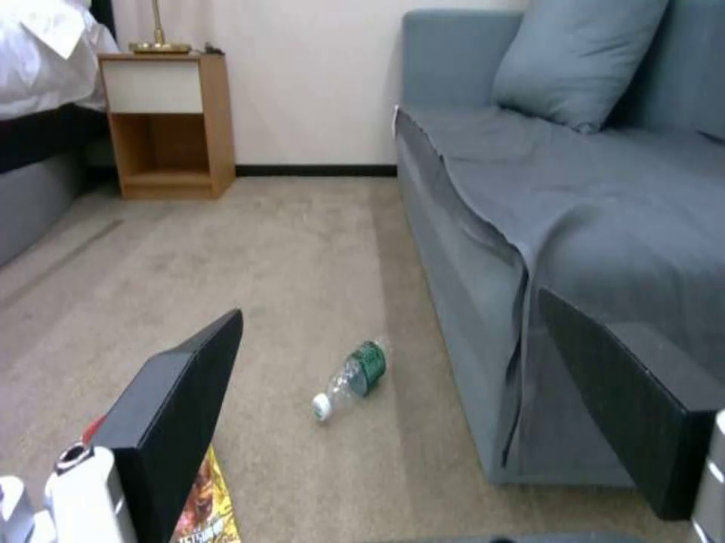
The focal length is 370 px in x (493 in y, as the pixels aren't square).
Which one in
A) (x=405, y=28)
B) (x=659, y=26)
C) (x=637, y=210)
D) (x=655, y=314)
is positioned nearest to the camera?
(x=655, y=314)

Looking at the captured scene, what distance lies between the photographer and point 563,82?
42.32 inches

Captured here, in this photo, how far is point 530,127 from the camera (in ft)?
3.327

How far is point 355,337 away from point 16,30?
48.69 inches

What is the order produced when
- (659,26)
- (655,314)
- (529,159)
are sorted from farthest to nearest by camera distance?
(659,26) → (529,159) → (655,314)

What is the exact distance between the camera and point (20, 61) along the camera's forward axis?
1.097m

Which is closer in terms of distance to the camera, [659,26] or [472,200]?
[472,200]

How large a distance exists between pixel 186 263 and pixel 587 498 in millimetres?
1066

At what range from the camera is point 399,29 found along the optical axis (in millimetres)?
1715

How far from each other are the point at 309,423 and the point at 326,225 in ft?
2.610

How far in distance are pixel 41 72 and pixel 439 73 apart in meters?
1.428

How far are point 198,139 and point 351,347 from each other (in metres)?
1.358

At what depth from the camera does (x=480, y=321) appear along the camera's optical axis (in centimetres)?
51.4

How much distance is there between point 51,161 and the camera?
1343 millimetres

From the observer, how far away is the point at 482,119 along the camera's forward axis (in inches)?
44.57

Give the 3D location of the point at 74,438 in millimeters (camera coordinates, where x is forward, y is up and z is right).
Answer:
(613, -214, -477)

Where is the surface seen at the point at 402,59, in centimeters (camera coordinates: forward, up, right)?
(163.8, 68.9, 18.2)

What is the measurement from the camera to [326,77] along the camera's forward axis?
1.769m

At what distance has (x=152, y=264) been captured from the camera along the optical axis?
43.90 inches

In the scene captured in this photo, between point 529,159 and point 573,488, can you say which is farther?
point 529,159

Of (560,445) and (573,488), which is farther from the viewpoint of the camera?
(573,488)

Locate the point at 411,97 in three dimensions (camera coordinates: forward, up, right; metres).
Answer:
(1.643, 0.563, 0.223)

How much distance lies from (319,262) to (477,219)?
685 millimetres
